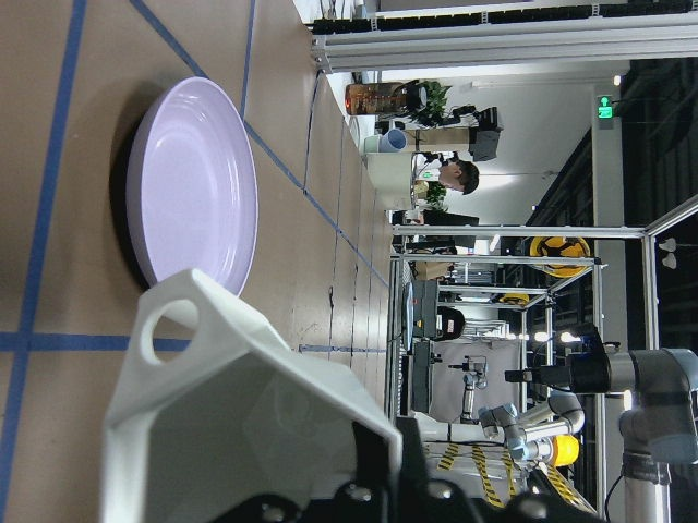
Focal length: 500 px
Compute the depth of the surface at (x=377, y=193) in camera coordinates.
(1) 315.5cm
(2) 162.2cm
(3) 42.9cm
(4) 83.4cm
(2)
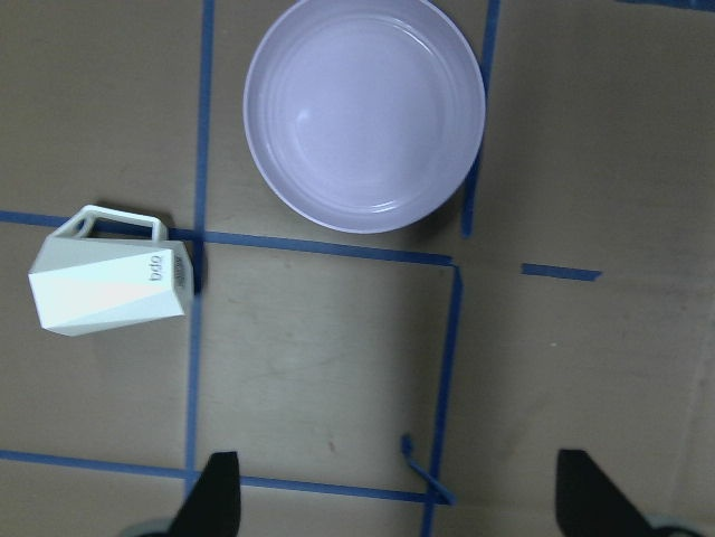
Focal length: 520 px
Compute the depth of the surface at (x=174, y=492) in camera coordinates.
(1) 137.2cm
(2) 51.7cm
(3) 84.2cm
(2)
